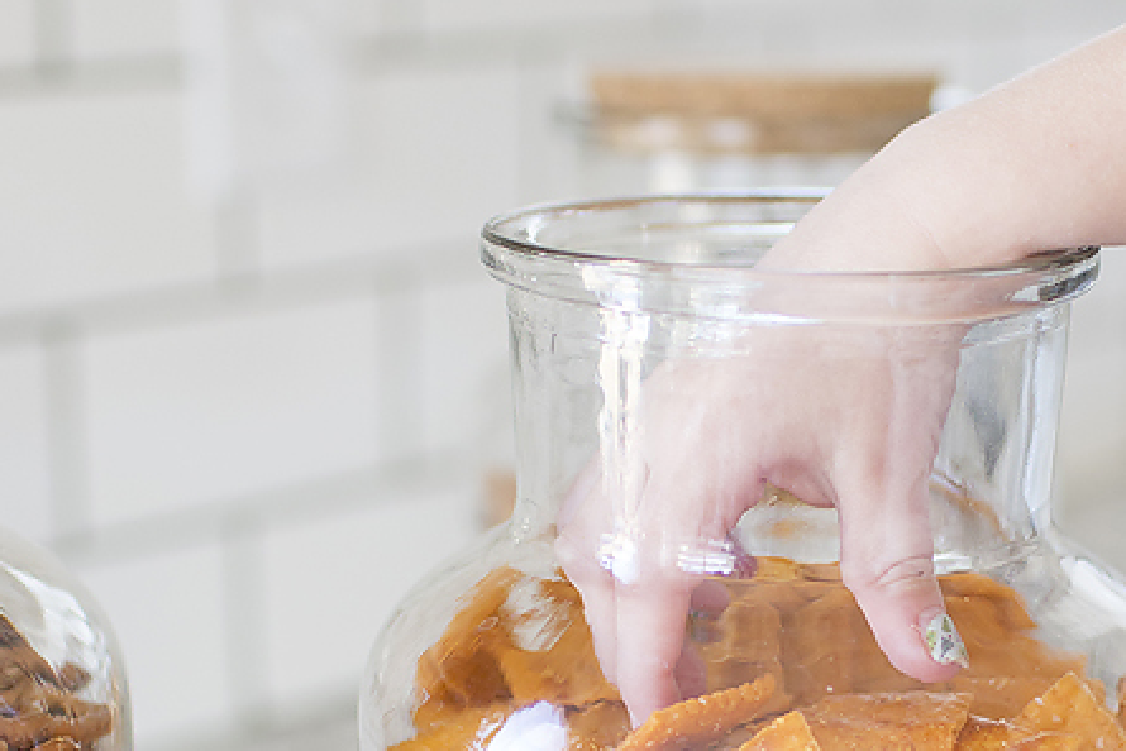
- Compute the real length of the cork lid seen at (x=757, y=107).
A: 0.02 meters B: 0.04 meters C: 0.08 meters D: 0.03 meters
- C
